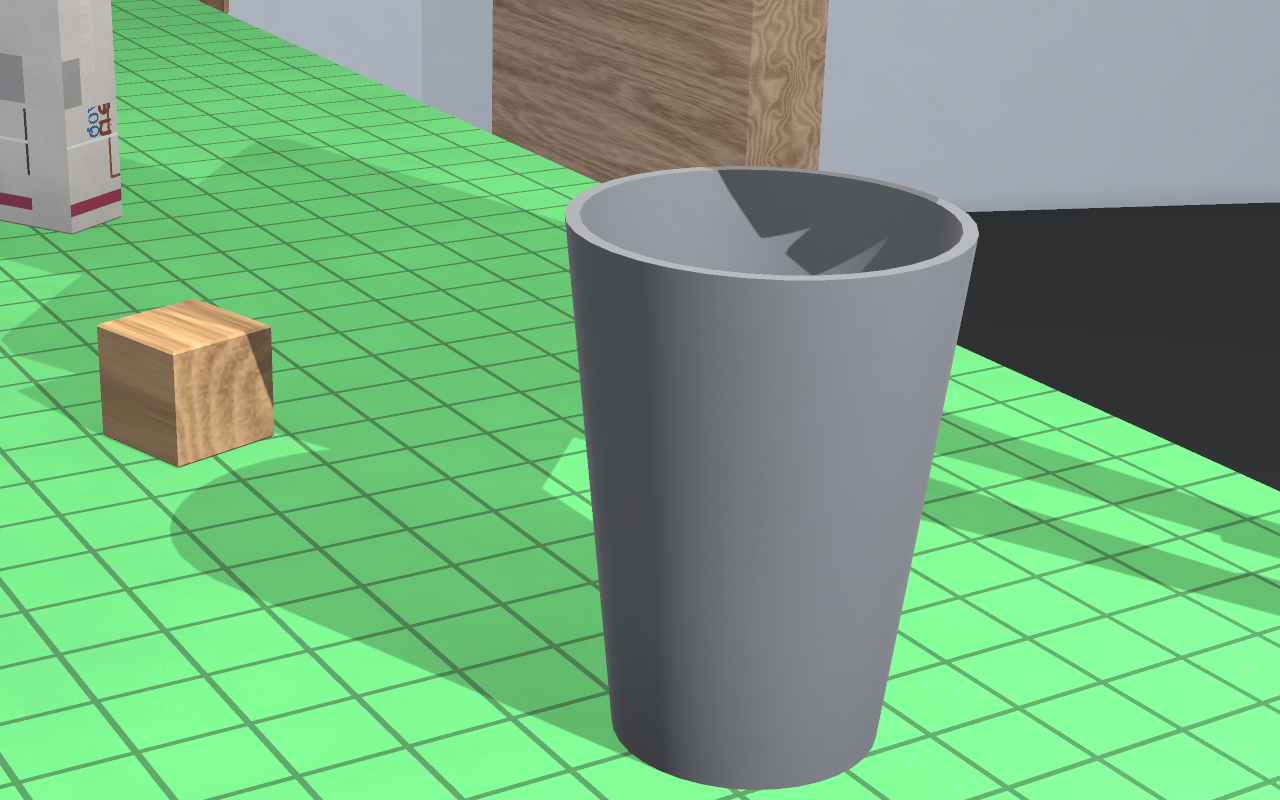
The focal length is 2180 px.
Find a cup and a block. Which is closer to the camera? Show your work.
Cup: at (759, 452), depth ≈ 41.2 cm
Block: at (186, 381), depth ≈ 59.0 cm
Comparison: 41.2 < 59.0
Closer to the camera: cup
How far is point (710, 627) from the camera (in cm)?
43.1
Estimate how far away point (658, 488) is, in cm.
42.3
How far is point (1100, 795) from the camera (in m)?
0.449
